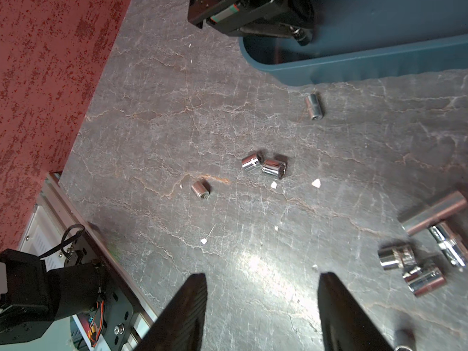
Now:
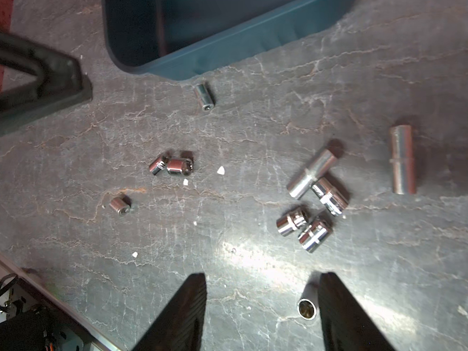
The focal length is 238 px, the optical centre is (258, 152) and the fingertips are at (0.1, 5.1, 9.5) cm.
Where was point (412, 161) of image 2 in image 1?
out of view
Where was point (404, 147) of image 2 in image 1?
out of view
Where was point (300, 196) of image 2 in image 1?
[412, 233]
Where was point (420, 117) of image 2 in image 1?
out of view
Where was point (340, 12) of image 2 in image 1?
out of view
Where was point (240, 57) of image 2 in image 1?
[364, 77]
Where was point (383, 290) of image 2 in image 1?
out of view
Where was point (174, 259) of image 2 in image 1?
[245, 257]
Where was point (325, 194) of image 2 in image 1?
[446, 240]
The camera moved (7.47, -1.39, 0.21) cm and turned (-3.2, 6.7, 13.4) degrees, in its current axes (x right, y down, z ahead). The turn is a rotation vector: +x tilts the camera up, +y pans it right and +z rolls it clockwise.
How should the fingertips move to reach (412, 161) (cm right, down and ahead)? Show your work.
Same point in image 1: out of view, so can't triangulate
Estimated depth ≈ 17.6 cm
Right of the camera = (x − centre x) × depth ÷ focal length = (412 − 258) × 17.6 ÷ 238 = 11.4 cm
Down from the camera = (y − centre y) × depth ÷ focal length = (161 − 152) × 17.6 ÷ 238 = 0.7 cm
Offset = (right, down, depth) − fingertips = (11.4, 0.7, 17.6) − (0.1, 5.1, 9.5) = (11.3, -4.4, 8.1) cm
Between the fingers? no
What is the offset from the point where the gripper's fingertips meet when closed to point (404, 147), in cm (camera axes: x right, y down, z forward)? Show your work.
Same point in image 1: out of view, so can't triangulate
Estimated depth ≈ 17.7 cm
Right of the camera = (x − centre x) × depth ÷ focal length = (404 − 258) × 17.7 ÷ 238 = 10.9 cm
Down from the camera = (y − centre y) × depth ÷ focal length = (147 − 152) × 17.7 ÷ 238 = -0.4 cm
Offset = (right, down, depth) − fingertips = (10.9, -0.4, 17.7) − (0.1, 5.1, 9.5) = (10.8, -5.5, 8.2) cm
Between the fingers? no
